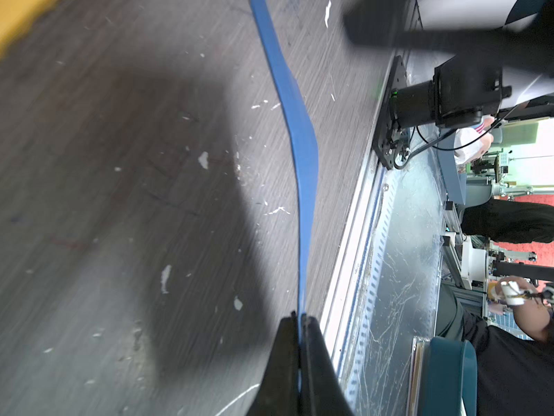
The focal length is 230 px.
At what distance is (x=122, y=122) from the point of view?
0.131m

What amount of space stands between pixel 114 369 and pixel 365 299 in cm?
28.9

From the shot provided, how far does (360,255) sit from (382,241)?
7.2 centimetres

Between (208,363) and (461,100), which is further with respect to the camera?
(461,100)

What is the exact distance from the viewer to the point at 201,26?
15.9 centimetres

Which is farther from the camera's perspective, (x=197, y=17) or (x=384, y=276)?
(x=384, y=276)

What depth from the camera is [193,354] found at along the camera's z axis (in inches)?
6.35

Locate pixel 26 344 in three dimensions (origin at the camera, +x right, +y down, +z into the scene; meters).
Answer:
(-0.108, 0.055, 0.110)

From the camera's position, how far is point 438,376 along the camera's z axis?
45.2cm

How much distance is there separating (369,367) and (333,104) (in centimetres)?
34.5

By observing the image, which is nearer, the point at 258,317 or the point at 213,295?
the point at 213,295

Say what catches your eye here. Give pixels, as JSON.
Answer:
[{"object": "blue sheet", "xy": [302, 151]}]

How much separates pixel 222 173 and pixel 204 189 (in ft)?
0.058

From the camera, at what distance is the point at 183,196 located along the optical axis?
0.155m

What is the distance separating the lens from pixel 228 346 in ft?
0.588

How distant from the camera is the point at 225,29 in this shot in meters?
0.172

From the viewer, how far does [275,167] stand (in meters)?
0.209

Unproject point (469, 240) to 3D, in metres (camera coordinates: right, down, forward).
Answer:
(0.695, 0.108, 0.794)
